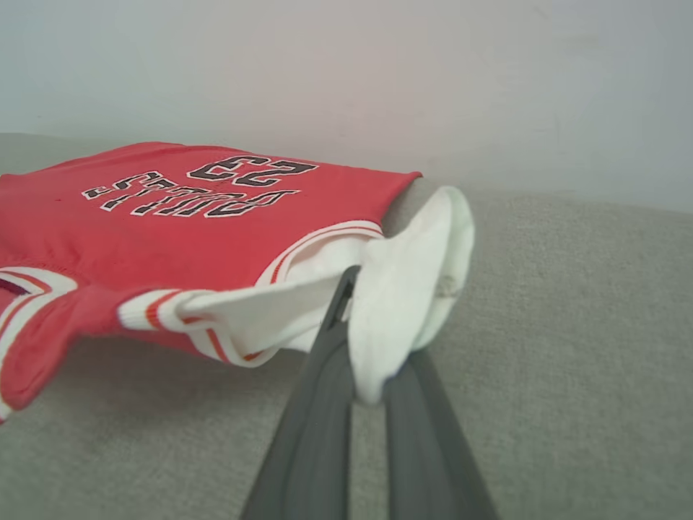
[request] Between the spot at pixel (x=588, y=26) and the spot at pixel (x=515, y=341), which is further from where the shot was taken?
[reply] the spot at pixel (x=588, y=26)
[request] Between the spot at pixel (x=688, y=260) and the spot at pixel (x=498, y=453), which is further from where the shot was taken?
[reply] the spot at pixel (x=688, y=260)
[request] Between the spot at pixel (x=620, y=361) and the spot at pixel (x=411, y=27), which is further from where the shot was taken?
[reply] the spot at pixel (x=411, y=27)
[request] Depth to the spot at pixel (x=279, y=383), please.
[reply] approximately 0.167 metres
